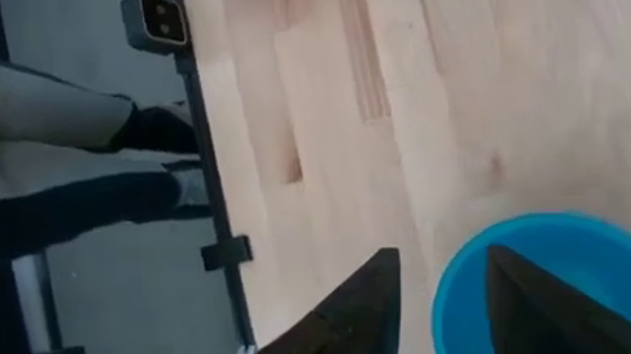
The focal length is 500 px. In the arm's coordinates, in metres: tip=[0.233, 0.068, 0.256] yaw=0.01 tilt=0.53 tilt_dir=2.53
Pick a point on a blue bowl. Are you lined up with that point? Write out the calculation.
Blue bowl: at (573, 245)
Where the gripper would land: (568, 186)
Gap right in the image ≈ 0.008 m
Gap up in the image ≈ -0.035 m
Image right, in the arm's axes = (cos(yaw), sin(yaw)) = (cos(0.01), sin(0.01)) = (1.000, 0.010)
Image up, in the arm's axes = (-sin(yaw), cos(yaw)) = (-0.010, 1.000)
Move = gap right × image right + gap up × image up = 0.008 × (1.000, 0.010) + (-0.035) × (-0.010, 1.000) = (0.008, -0.035) m
New position = tip + move = (0.233, 0.068) + (0.008, -0.035) = (0.241, 0.033) m
Distance to move = √(0.008² + (-0.035)²) = 0.036 m
Lined up (within 0.02 m)? 0.036 ≥ 0.02, so no
